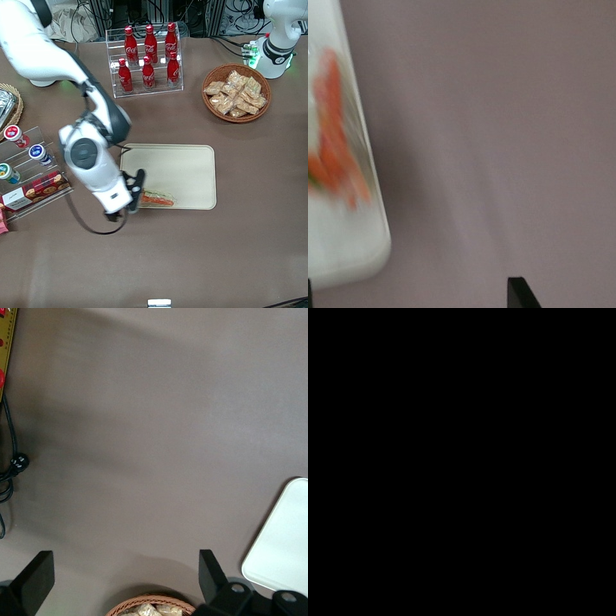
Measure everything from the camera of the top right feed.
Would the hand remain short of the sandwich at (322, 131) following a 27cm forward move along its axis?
No
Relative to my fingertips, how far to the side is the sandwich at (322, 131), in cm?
Around 8.7cm to the left.
